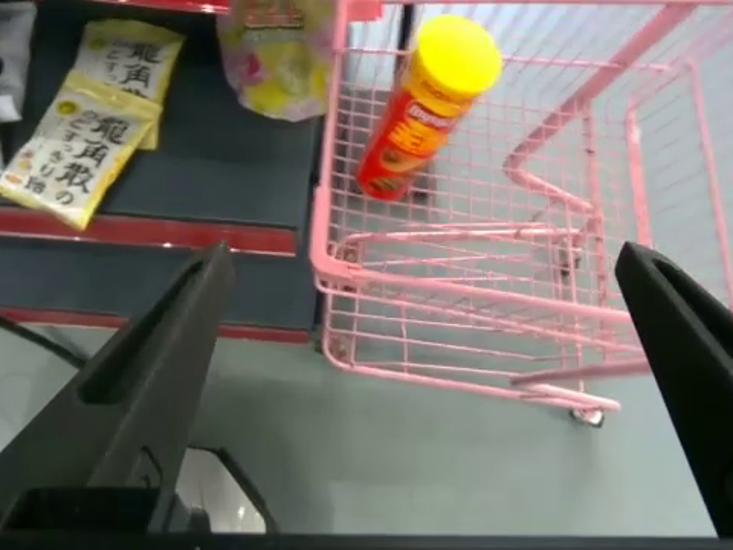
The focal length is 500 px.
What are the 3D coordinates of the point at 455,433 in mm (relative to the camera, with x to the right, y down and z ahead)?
(197, 350, 1092)

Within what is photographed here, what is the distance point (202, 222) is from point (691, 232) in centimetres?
125.6

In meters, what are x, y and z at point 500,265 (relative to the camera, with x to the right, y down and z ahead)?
(0.322, -0.022, 1.193)

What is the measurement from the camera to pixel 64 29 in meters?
0.71

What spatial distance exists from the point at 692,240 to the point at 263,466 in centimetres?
121.3

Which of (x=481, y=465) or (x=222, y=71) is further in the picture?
(x=481, y=465)

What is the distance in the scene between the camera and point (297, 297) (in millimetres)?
1037

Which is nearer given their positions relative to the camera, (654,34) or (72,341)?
(654,34)

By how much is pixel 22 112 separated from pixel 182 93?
0.20 m

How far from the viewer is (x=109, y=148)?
644 mm

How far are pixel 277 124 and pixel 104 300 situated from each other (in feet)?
1.89

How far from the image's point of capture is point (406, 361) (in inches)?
42.94

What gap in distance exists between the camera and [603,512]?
106.2 cm

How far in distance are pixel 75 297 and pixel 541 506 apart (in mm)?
1059

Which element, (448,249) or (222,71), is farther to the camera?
(448,249)

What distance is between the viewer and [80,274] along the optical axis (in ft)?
3.37

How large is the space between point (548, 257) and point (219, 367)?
0.79m

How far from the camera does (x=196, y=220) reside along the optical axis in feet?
2.14

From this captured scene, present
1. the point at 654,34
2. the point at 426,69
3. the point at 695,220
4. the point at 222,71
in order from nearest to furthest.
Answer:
the point at 426,69 → the point at 654,34 → the point at 222,71 → the point at 695,220

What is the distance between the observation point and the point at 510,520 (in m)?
1.04

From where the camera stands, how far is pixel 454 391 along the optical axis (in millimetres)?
1119

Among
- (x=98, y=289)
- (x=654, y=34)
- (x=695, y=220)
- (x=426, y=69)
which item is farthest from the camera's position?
(x=695, y=220)

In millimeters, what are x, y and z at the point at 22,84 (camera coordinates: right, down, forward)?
(-458, -254, 681)
